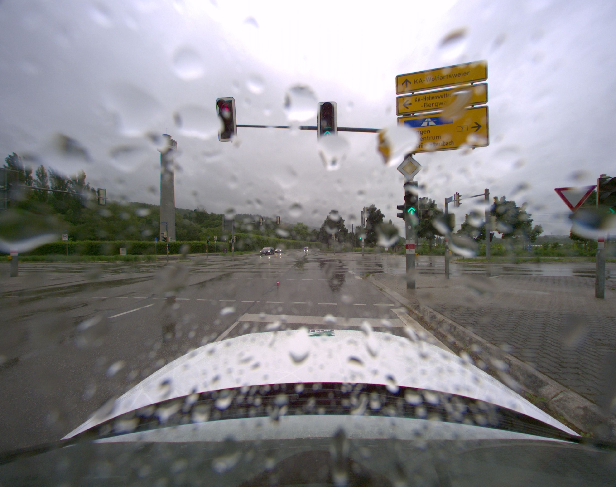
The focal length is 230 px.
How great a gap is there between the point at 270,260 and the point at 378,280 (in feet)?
50.2

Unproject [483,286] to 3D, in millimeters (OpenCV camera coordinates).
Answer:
(5836, 1483, 7832)

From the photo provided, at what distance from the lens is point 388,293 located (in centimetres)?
698

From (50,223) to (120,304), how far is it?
10679 cm

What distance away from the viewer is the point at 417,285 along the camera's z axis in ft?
25.8

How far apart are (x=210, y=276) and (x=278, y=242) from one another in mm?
65843

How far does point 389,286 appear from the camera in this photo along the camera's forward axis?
7897mm

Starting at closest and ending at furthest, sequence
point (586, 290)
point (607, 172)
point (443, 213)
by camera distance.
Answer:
point (607, 172) < point (586, 290) < point (443, 213)

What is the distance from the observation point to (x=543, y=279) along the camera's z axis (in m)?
8.98

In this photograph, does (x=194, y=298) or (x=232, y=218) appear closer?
(x=194, y=298)

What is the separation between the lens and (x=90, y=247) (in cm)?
4013

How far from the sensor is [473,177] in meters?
7.15

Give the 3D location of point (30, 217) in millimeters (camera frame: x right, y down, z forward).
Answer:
(-91084, -7768, 74564)

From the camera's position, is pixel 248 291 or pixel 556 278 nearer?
pixel 248 291

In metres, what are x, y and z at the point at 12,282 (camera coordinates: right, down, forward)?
(-14.04, 1.88, 10.80)

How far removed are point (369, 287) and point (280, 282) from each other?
3.46m

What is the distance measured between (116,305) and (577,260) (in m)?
25.8

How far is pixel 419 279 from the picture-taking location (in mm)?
9270

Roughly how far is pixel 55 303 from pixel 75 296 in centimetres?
107

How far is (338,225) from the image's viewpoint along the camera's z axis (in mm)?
52189

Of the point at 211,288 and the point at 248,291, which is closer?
the point at 248,291

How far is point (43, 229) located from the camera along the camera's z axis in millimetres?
73391

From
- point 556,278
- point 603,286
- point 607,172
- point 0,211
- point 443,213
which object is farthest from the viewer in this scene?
point 443,213
